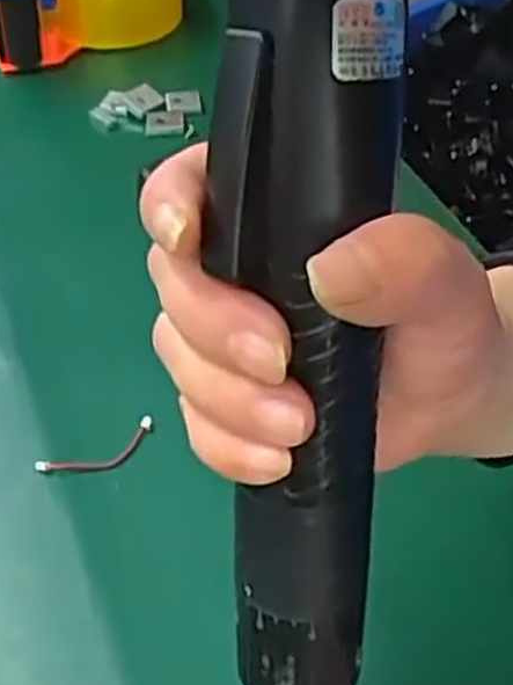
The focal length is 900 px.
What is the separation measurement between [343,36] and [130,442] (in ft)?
0.861

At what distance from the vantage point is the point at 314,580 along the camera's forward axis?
22.8cm

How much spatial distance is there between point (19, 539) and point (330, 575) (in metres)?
0.185

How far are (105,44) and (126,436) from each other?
1.086 feet

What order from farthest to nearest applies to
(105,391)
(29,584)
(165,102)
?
(165,102) → (105,391) → (29,584)

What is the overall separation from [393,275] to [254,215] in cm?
3.4

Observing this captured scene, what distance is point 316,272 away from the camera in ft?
0.584

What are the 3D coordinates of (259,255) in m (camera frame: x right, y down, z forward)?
(0.001, -0.019, 0.197)

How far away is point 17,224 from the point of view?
50.5 centimetres

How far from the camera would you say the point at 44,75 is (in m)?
0.589

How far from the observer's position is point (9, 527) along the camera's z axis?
37.6 centimetres

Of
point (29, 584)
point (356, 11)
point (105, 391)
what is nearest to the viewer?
point (356, 11)

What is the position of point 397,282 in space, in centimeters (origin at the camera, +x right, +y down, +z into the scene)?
(2.8, -1.2, 18.1)

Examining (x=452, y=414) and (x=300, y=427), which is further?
(x=452, y=414)

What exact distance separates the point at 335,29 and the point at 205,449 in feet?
0.327

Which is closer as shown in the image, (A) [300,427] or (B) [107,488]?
(A) [300,427]

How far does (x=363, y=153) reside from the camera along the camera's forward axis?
194 millimetres

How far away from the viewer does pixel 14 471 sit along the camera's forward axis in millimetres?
389

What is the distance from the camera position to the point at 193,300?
0.653ft

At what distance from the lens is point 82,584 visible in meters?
0.363

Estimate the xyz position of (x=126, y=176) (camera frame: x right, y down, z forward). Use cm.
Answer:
(-7.5, -9.6, 51.9)

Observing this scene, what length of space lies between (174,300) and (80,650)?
191mm

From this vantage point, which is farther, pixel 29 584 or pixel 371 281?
pixel 29 584
